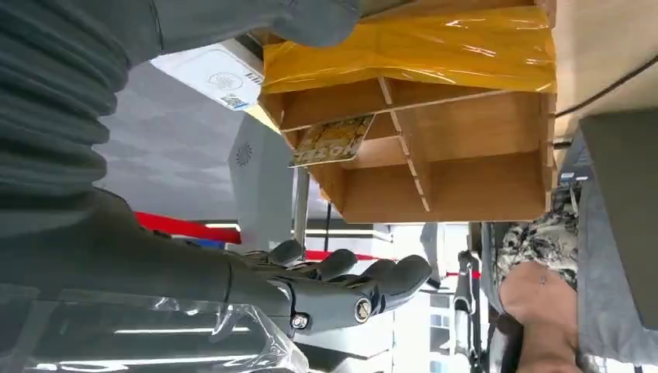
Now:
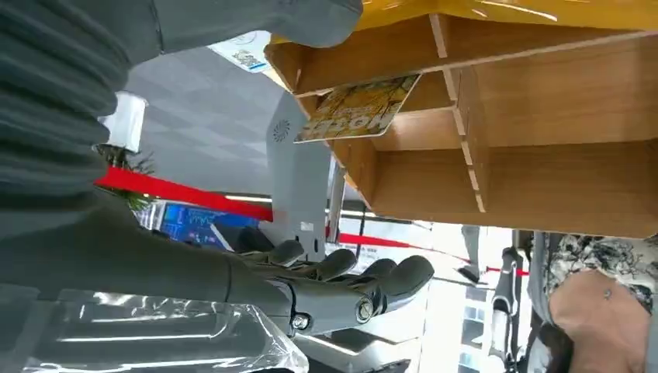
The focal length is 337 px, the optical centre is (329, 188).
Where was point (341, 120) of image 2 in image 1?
[322, 150]
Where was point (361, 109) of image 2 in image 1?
[336, 141]
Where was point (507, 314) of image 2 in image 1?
[468, 313]
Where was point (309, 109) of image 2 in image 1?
[292, 141]
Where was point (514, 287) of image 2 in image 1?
[471, 287]
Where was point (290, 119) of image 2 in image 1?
[252, 144]
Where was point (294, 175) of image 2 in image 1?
[259, 197]
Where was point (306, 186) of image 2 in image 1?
[272, 207]
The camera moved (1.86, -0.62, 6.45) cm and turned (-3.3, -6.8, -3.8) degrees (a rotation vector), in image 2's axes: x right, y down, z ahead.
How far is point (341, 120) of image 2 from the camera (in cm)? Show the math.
Match in image 1: (322, 150)
Lens distortion: small
Corrected for the turn = (322, 150) rotated by (3.3, 6.8, 3.8) degrees = (365, 131)
Parallax in x = 365 − 341 = 24 px
Pixels from centre = 365 − 329 = 36 px
Depth = (focal length × move right − pixels from centre × move ahead) / parallax = (337 × 1.86 − 36 × 6.45) / 24 = (626.82 − 232.2) / 24 = 394.62 / 24 = 16.4 cm
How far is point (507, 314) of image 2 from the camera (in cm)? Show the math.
Match in image 1: (468, 313)
Lens distortion: small
Corrected for the turn = (468, 313) rotated by (3.3, 6.8, 3.8) degrees = (505, 308)
Parallax in y = 308 − 314 = -6 px, too small to triangulate
Depth ≈ 176.2 cm
